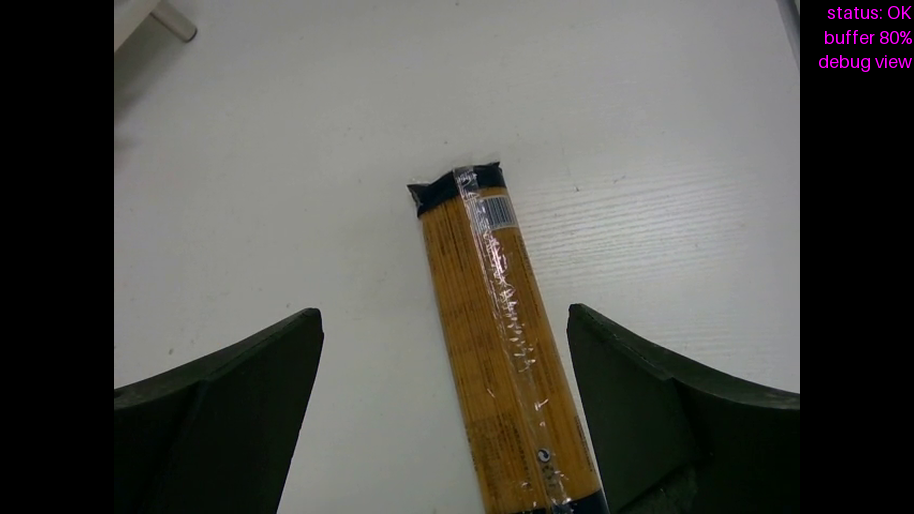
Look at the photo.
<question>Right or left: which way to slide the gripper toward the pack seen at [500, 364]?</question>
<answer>Confirmed: right.</answer>
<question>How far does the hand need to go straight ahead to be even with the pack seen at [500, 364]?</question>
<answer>I'd say 50 mm.</answer>
